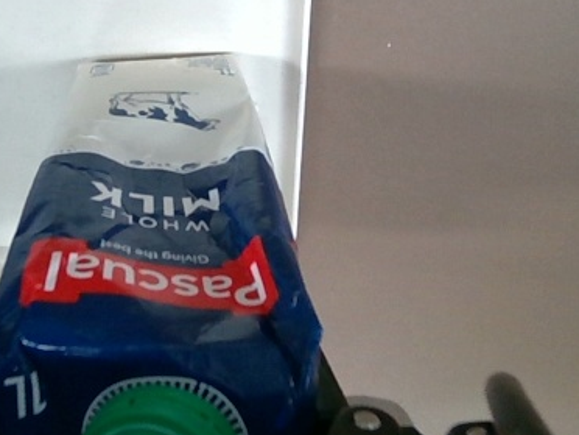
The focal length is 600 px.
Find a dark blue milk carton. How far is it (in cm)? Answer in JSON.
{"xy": [154, 335], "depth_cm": 11.5}
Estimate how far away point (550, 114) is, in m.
0.30
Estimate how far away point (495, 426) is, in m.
0.10
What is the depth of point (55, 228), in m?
0.15
